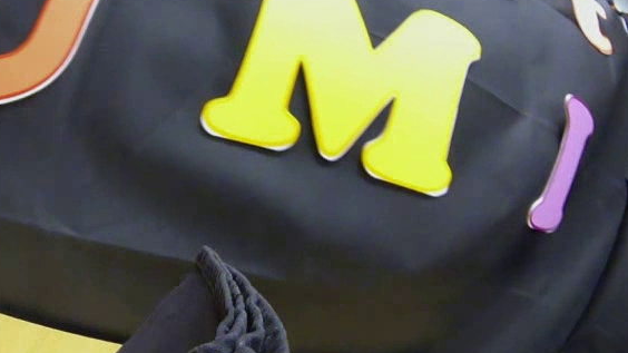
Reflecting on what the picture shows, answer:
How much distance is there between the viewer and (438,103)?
0.494 m

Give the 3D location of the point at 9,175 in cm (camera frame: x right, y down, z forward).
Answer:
(-37.3, -1.9, 32.7)

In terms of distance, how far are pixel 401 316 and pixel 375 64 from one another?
0.441 metres

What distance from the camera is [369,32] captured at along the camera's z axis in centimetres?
44.9

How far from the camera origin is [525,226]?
577mm

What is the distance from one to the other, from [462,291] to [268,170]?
0.416 meters

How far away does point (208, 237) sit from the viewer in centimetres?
42.3

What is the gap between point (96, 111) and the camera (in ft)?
1.181

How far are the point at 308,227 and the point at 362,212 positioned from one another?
0.078 meters

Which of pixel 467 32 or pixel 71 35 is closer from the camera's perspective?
pixel 71 35

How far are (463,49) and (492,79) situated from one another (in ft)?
0.269

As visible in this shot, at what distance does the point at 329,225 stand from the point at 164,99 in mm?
274

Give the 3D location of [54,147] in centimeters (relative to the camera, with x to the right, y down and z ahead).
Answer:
(-30.8, -5.3, 34.8)

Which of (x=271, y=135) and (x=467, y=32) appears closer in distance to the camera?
(x=271, y=135)

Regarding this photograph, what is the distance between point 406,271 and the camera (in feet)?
1.705

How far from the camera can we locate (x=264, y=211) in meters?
0.435

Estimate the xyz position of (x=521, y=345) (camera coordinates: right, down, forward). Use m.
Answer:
(0.545, 0.422, 0.679)

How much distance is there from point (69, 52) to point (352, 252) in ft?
1.561

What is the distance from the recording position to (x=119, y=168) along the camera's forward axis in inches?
14.86

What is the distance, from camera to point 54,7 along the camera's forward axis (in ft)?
1.043

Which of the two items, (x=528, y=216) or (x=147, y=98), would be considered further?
(x=528, y=216)
